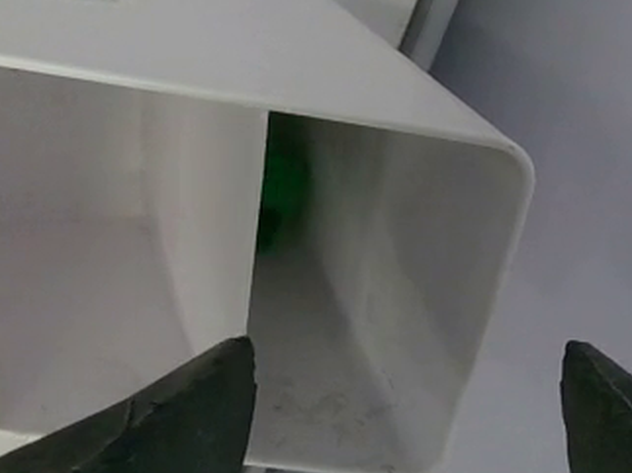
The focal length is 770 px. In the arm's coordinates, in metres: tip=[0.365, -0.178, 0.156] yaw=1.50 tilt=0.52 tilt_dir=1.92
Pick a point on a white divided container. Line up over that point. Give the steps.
White divided container: pixel (378, 88)
Spot straight below the gripper: (217, 76)
Error right in the picture: about 0.012 m
Error up in the picture: about 0.039 m
Picture right, in the arm's axes = (cos(yaw), sin(yaw)) = (cos(1.50), sin(1.50)) = (0.071, 0.997)
Picture up, in the arm's axes = (-sin(yaw), cos(yaw)) = (-0.997, 0.071)
Move = error right * picture right + error up * picture up = 0.012 * (0.071, 0.997) + 0.039 * (-0.997, 0.071) = (-0.038, 0.015) m
Target = tip + move = (0.365, -0.178) + (-0.038, 0.015) = (0.327, -0.163) m
Length of the move = sqrt((-0.038)^2 + 0.015^2) = 0.041 m
Lined up before the move (within 0.02 m)? 0.041 >= 0.02, so no
